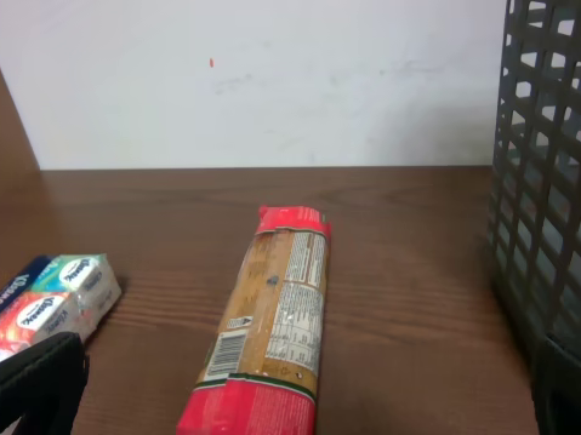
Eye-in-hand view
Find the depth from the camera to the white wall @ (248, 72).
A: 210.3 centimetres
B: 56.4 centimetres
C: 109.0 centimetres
B: 56.4 centimetres

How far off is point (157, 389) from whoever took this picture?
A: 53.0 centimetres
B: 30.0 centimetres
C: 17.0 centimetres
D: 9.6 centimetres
B: 30.0 centimetres

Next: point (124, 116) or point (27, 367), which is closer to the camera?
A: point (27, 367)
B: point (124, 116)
A: point (27, 367)

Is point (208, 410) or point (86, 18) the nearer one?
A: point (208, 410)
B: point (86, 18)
A: point (208, 410)

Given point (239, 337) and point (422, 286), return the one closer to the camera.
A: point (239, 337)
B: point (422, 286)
A: point (239, 337)

